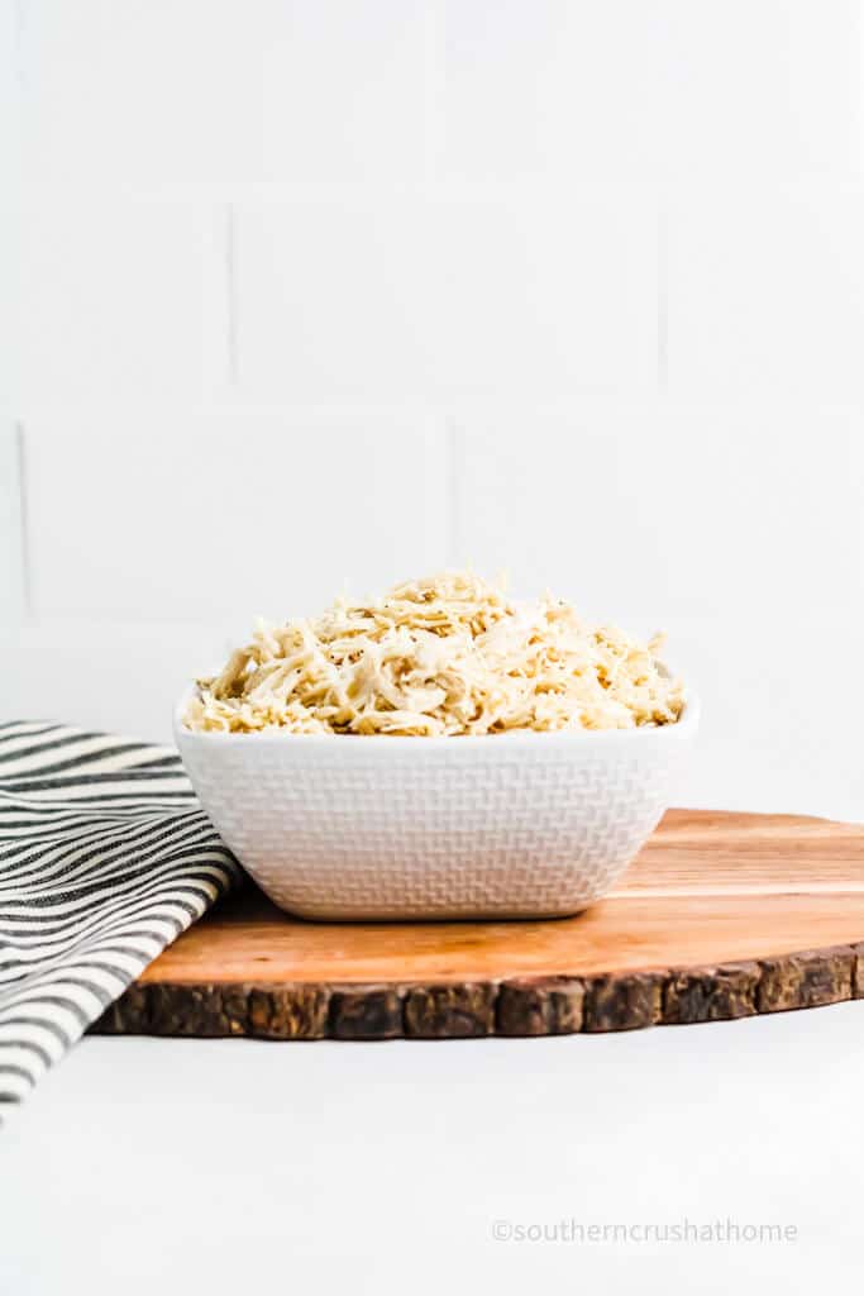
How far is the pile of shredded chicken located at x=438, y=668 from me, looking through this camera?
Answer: Its depth is about 80.8cm.
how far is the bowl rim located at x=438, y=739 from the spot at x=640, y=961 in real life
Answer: It's about 9.2cm.
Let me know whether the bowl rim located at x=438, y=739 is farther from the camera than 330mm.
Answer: Yes
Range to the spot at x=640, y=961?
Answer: Maybe 77.7cm.
